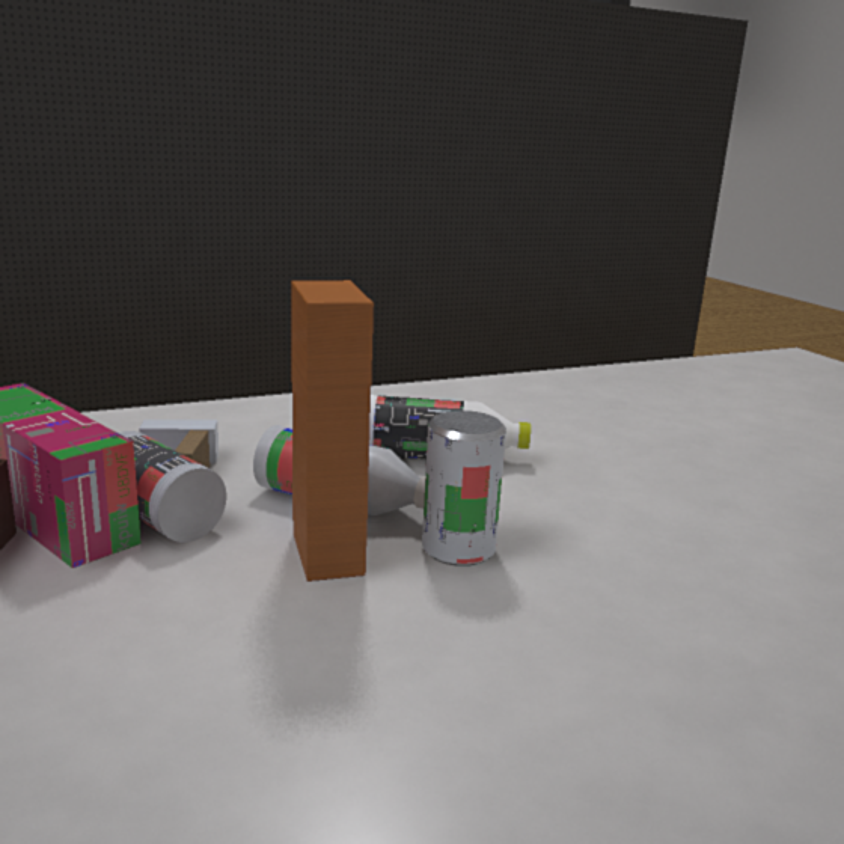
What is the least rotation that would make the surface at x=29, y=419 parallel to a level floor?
0 deg.
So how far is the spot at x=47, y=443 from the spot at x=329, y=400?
0.24 m.
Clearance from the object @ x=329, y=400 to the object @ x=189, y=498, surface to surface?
0.06 m.
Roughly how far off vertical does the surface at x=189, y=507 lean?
0 deg.
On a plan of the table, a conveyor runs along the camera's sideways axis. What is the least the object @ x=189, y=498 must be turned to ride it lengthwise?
43 deg.
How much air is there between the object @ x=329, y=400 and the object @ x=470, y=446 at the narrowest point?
0.06 m.
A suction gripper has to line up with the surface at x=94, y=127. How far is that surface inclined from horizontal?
90 deg.
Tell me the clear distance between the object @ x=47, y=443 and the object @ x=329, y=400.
0.13 m.
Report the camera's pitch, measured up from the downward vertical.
70 deg.
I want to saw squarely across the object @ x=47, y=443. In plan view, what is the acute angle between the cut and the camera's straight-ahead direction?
42 deg.
